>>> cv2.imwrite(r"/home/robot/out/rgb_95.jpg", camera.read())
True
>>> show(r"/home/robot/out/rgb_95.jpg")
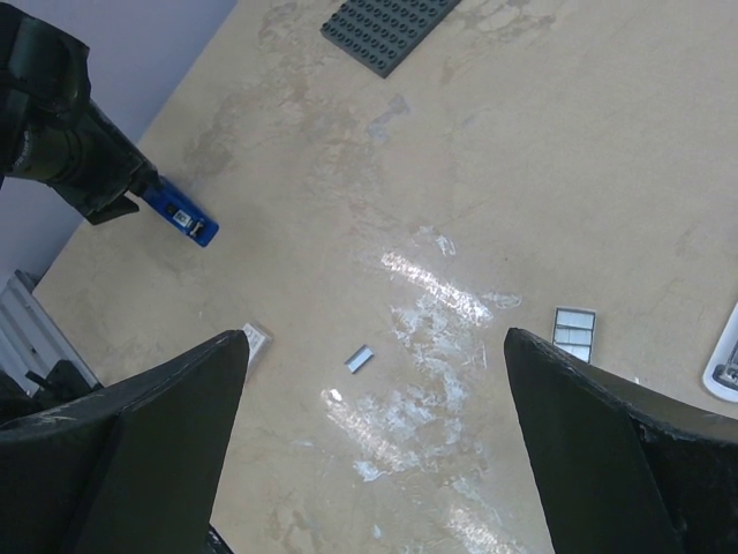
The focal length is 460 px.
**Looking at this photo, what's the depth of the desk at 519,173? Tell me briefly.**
The camera is 41.6 centimetres from the desk at 519,173.

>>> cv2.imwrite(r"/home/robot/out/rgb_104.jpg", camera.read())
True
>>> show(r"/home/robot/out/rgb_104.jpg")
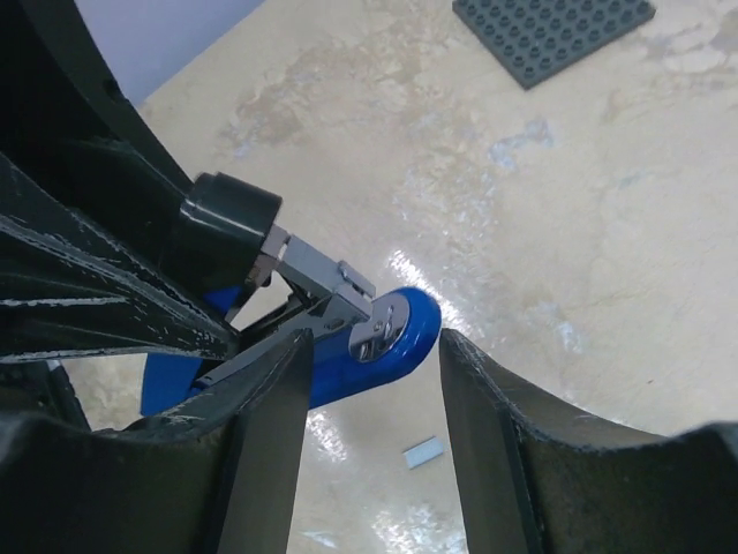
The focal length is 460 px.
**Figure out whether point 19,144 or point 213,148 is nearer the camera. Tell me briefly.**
Going with point 19,144.

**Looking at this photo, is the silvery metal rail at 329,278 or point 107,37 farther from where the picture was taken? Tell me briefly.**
Point 107,37.

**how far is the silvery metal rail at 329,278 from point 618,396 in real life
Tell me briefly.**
approx 24.9 centimetres

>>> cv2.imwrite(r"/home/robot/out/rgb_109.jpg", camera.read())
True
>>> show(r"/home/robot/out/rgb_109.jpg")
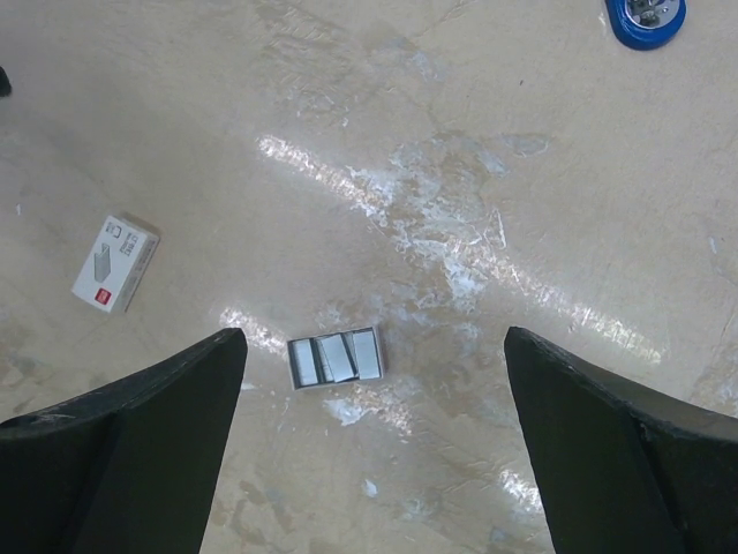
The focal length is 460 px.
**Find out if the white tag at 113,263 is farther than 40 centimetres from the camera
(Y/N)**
N

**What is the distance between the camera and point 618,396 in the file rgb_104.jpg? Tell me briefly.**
The camera is 30.1 centimetres from point 618,396 in the file rgb_104.jpg.

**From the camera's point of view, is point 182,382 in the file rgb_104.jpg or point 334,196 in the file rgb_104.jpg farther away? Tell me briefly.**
Probably point 334,196 in the file rgb_104.jpg.

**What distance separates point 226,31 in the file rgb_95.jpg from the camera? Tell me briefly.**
Estimated at 64.5 centimetres.

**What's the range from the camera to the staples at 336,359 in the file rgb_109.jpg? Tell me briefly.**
It's 25.8 centimetres away.

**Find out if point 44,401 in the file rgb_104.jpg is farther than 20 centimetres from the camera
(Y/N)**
Y

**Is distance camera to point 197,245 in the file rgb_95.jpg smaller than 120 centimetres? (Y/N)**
Y

